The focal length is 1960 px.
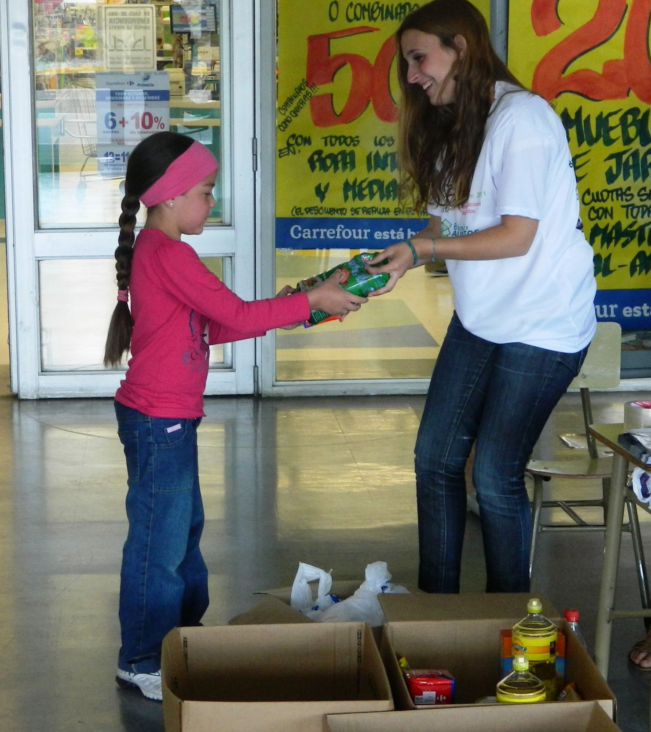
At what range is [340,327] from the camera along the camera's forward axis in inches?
447

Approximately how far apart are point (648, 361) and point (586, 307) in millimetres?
6646

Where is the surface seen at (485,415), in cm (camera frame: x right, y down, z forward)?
(39, 12, 480)

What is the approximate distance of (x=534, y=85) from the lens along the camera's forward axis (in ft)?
34.2

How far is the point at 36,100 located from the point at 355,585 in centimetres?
580

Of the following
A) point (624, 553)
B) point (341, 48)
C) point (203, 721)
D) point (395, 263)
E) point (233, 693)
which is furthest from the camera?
point (341, 48)

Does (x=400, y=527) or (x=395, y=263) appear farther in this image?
(x=400, y=527)

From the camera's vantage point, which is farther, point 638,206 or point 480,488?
point 638,206

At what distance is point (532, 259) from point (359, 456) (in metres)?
4.41

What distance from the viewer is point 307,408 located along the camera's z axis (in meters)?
10.6

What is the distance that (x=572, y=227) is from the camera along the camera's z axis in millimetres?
4681

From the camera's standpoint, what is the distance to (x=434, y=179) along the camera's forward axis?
15.9 ft

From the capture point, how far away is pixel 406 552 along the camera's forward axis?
686 centimetres

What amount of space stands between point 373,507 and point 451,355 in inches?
111

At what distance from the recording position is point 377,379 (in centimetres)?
1110

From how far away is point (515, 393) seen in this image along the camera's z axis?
4.68m

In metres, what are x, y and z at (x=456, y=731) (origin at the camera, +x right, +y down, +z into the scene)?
(0.21, 0.58, 3.09)

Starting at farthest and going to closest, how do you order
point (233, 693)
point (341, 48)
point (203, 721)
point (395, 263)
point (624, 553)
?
1. point (341, 48)
2. point (624, 553)
3. point (395, 263)
4. point (233, 693)
5. point (203, 721)

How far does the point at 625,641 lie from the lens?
5581 mm

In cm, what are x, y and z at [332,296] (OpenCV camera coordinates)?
(2, -16, 466)

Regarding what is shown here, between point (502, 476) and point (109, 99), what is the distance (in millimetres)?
5935

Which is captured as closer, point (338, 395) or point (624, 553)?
point (624, 553)

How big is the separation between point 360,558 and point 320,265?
4.21 metres
